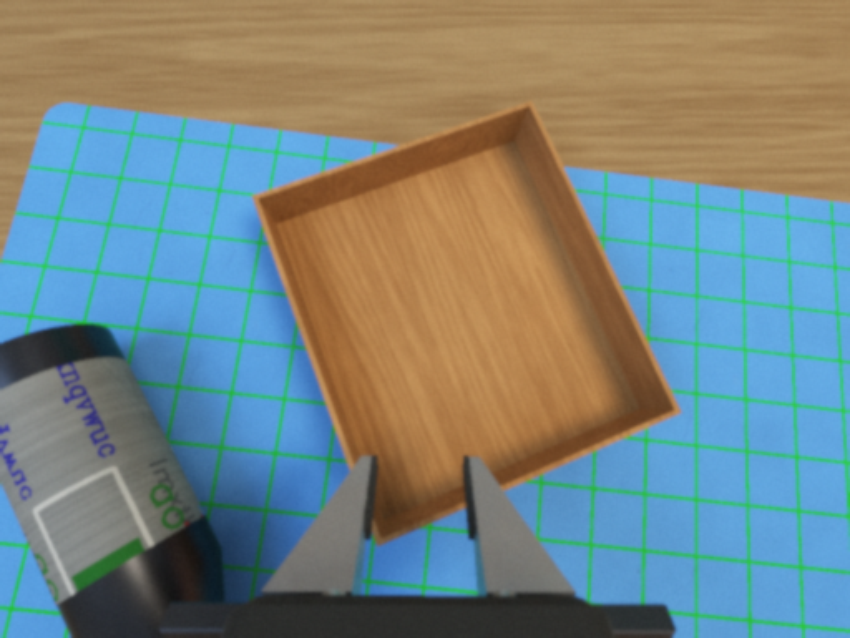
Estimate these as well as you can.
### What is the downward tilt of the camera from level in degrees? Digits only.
79

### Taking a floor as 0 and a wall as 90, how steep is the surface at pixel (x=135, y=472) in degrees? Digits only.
54

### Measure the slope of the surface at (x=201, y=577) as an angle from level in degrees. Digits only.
69

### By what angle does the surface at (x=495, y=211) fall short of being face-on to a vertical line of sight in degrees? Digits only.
0

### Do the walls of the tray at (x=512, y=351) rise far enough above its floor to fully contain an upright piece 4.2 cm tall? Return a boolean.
false

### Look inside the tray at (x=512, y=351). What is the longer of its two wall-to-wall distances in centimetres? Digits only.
14.1

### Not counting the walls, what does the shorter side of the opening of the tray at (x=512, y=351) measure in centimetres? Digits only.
12.3

